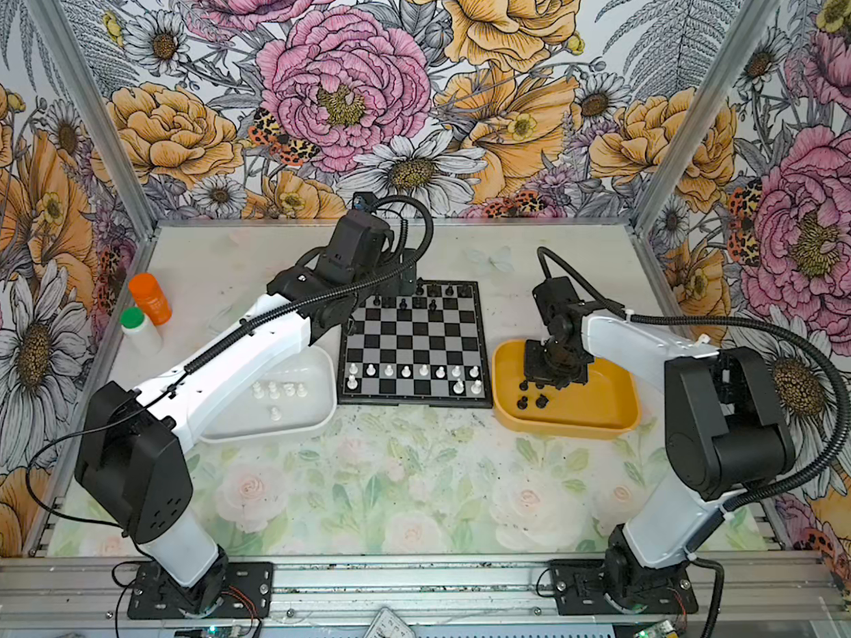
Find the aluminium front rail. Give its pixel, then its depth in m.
(810, 589), 0.771 m
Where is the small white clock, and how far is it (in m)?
(387, 632), 0.700 m
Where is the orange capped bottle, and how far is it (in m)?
(146, 289), 0.993 m
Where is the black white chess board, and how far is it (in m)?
(425, 347), 1.003 m
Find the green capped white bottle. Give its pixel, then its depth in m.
(144, 335), 0.951 m
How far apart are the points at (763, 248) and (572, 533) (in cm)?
58.9
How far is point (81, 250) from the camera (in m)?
1.004
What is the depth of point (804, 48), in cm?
82.2
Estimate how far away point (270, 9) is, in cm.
91.6
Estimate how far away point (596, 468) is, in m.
0.869
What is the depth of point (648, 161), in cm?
116.2
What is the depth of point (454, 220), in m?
1.295
